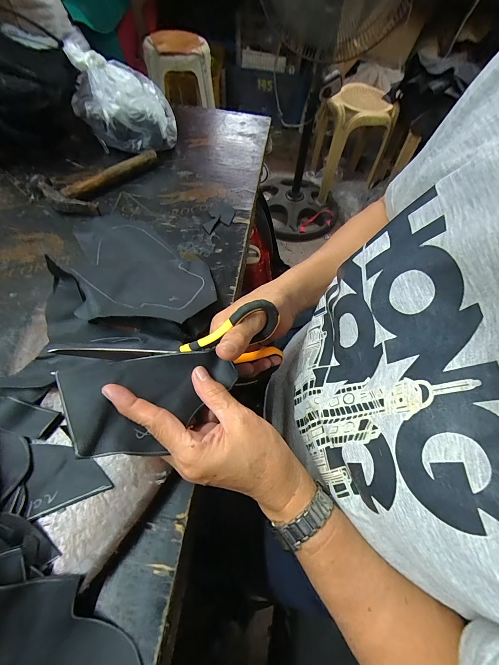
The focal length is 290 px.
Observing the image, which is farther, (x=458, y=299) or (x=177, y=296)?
(x=177, y=296)

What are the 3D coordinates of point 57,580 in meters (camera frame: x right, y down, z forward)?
(-0.136, 0.175, 0.207)

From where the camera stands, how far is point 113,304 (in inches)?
11.90

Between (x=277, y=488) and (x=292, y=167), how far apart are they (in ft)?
5.98

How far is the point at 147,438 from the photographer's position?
0.712 feet

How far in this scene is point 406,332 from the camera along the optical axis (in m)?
0.19

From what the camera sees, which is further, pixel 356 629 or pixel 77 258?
pixel 77 258

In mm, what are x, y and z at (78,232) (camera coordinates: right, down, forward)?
(-244, -141, 415)

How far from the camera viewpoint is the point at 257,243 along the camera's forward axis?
800mm

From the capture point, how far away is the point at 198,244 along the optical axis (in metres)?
0.42

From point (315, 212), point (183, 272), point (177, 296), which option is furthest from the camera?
point (315, 212)

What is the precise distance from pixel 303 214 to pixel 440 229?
1453 mm

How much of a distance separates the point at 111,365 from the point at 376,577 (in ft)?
0.84

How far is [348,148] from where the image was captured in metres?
1.56

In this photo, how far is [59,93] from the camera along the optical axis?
1.512 ft

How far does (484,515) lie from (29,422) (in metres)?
0.33

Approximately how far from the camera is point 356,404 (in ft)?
0.67

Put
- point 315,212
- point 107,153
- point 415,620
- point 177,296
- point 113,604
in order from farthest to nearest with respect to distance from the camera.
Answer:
1. point 315,212
2. point 107,153
3. point 177,296
4. point 113,604
5. point 415,620

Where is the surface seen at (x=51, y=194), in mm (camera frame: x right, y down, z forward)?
(-286, -200, 423)

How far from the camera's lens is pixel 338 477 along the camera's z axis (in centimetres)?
23.1

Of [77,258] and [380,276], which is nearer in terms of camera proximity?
[380,276]

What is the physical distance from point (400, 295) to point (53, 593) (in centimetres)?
31.3

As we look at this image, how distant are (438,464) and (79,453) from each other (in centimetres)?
21.1
